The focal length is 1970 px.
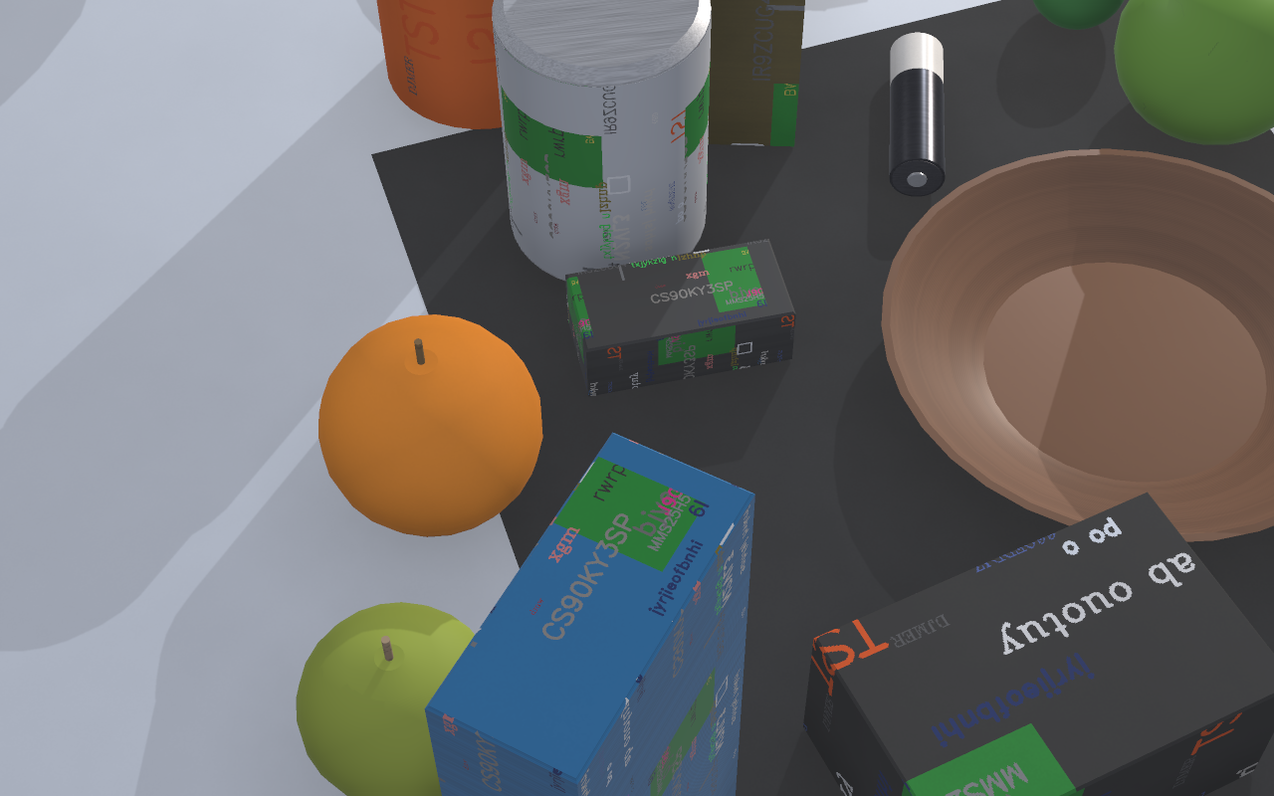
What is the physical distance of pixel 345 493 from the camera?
63.6 cm

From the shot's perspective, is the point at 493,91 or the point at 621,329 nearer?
the point at 621,329

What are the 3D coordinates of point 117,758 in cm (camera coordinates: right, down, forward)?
(-16.2, 11.3, 61.6)

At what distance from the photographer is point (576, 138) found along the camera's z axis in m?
0.665

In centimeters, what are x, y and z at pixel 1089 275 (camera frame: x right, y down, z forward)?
(16.7, -4.5, 72.6)

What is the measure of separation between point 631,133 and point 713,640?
22.9 centimetres

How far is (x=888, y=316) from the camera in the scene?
0.688 metres

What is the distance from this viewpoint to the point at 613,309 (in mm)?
689

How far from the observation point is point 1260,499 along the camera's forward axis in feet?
2.127

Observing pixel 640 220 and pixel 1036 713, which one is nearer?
pixel 1036 713

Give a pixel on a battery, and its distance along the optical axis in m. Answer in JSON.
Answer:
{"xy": [917, 114], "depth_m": 0.753}

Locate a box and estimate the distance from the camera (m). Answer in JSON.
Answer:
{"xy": [680, 316], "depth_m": 0.686}

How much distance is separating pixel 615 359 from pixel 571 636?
0.248m

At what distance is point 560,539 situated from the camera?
0.462 metres

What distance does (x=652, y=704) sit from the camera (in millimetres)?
459

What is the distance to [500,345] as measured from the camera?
25.23 inches

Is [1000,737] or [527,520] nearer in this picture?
[1000,737]

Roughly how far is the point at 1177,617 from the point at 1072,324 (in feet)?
0.532

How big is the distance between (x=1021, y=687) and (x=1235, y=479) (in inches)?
5.79
